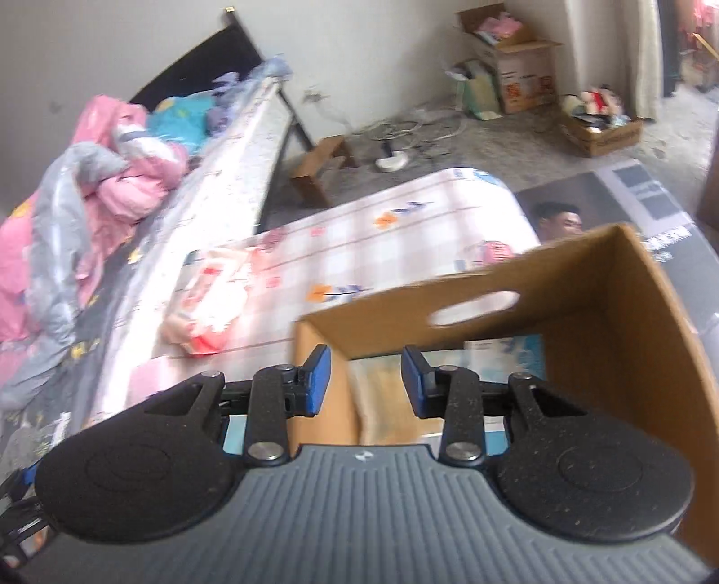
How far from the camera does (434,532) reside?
0.038 m

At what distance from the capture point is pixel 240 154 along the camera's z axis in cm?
98.3

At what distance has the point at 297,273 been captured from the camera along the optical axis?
484mm

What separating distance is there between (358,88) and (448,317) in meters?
1.666

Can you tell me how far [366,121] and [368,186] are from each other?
2.026 feet

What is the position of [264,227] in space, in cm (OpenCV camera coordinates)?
(-33.2, -15.6, 108.2)

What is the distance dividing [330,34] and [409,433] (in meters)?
1.744

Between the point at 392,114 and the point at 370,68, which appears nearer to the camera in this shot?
the point at 370,68

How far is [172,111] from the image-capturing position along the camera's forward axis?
111.4 centimetres

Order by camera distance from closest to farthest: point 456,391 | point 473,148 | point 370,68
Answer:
point 456,391
point 473,148
point 370,68

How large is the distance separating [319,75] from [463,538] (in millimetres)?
1868

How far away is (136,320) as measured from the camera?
51.3cm

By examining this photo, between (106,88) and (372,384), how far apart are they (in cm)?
230.5

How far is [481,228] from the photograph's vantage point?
398 millimetres

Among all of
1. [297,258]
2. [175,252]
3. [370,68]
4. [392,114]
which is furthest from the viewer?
[392,114]

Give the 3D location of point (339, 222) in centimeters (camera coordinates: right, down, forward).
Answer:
(-3.8, -8.1, 52.0)

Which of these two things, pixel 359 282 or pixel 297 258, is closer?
pixel 359 282

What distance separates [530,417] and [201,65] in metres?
1.917

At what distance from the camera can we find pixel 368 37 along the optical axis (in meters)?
1.382

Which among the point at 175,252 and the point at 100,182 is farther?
the point at 100,182

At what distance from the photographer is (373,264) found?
0.436 m

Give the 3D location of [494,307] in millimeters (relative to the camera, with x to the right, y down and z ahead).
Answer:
(112, 28, 275)

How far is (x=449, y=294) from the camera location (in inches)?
9.86
